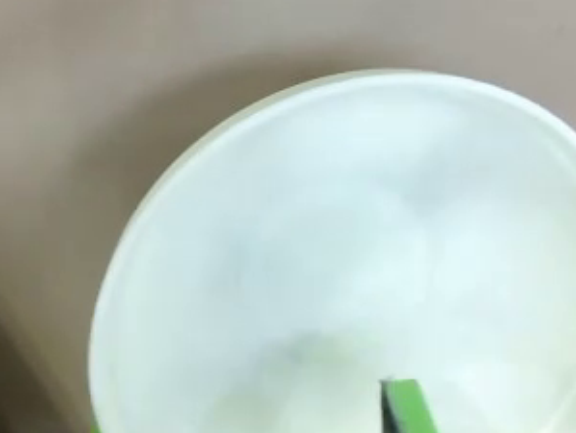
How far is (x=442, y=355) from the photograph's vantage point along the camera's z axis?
0.503 ft

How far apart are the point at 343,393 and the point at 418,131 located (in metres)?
0.064

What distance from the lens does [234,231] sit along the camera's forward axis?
150 mm

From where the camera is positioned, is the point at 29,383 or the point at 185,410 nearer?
the point at 185,410

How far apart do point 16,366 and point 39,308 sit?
0.061ft

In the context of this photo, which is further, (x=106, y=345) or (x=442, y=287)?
(x=442, y=287)

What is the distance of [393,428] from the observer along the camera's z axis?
122mm

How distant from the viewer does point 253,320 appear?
0.158 m

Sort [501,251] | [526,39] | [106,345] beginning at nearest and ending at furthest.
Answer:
[106,345], [501,251], [526,39]

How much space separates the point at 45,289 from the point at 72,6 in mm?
68

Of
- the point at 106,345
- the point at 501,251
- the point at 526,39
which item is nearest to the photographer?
the point at 106,345

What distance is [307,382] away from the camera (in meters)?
0.159

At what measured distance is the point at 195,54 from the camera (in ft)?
0.493

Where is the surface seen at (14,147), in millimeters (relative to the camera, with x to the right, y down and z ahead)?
(-62, -15, 149)

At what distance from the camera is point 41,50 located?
144 millimetres

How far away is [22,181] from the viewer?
0.152m

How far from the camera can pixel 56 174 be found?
0.502ft

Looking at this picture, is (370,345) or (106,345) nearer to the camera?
(106,345)

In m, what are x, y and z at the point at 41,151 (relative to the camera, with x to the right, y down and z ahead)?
(-0.056, -0.014, 0.151)

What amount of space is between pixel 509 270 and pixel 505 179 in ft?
0.071

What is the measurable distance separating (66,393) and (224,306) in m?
0.054

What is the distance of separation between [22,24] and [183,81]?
38mm

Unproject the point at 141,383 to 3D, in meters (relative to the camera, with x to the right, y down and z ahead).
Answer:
(-0.027, 0.032, 0.128)
